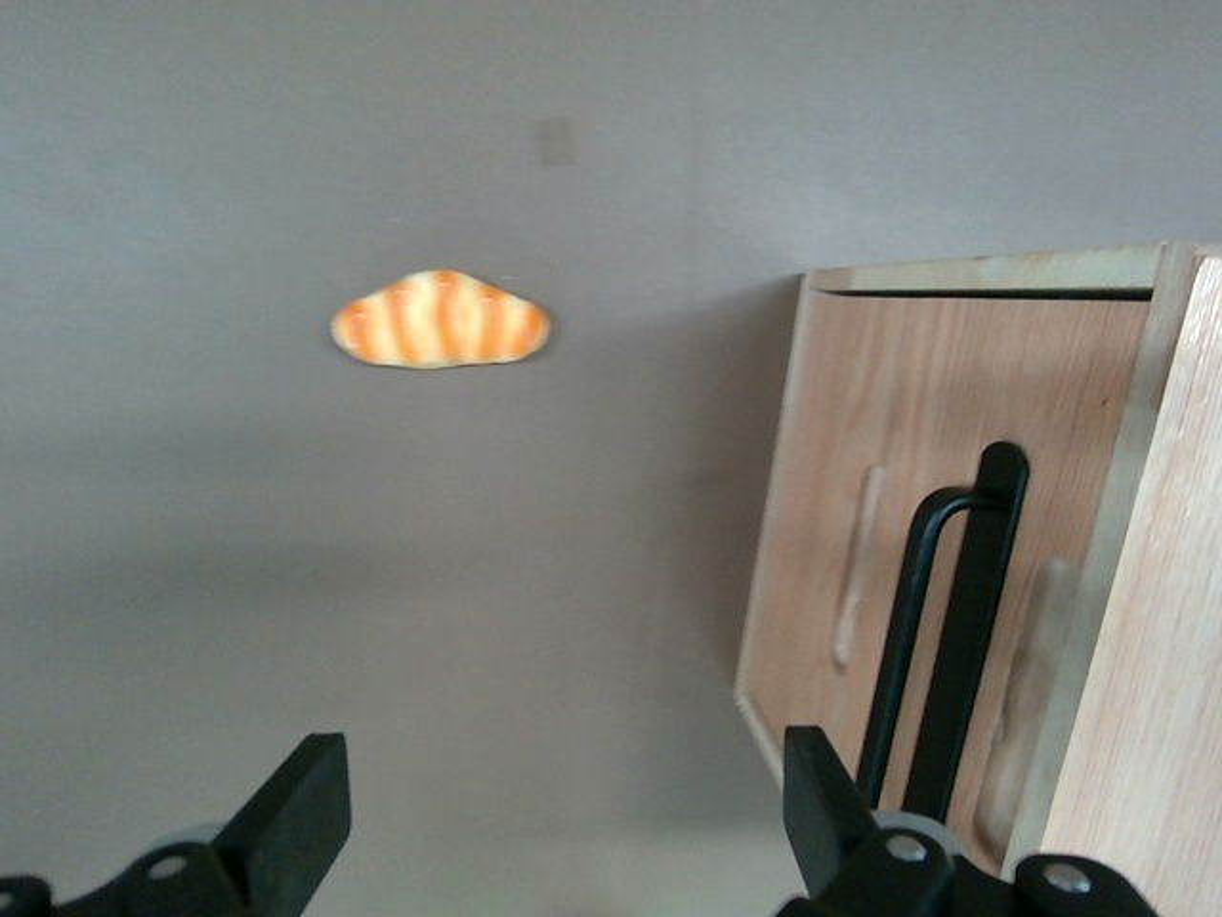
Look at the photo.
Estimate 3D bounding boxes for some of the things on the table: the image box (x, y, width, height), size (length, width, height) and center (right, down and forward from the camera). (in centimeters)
- orange striped croissant: [332, 271, 218, 98], [13.5, 5.8, 3.6], [-11.0, -9.2, 49.1] cm

